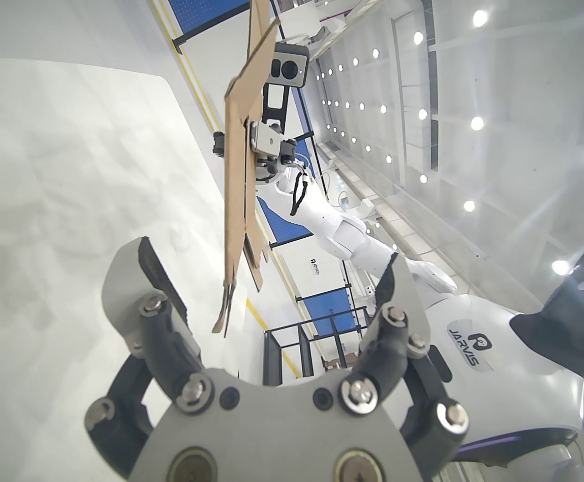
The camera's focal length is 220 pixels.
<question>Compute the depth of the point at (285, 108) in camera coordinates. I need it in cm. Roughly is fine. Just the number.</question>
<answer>28</answer>
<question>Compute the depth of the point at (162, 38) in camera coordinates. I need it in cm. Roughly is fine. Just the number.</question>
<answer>208</answer>
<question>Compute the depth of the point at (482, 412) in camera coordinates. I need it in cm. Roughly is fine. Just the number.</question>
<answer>31</answer>
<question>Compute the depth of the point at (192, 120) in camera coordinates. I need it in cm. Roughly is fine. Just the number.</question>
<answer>229</answer>
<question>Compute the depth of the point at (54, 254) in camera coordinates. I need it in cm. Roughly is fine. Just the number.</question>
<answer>19</answer>
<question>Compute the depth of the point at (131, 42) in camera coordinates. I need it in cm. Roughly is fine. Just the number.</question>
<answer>150</answer>
